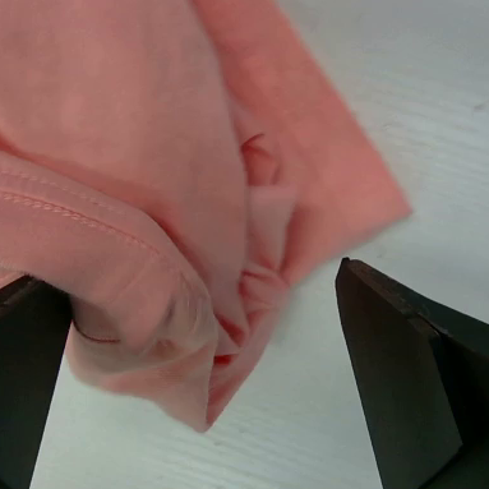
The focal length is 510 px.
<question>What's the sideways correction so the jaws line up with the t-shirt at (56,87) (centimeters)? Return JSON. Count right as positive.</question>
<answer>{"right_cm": -4.1}</answer>
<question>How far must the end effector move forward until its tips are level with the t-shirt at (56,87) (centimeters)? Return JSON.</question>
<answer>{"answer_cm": 3.2}</answer>
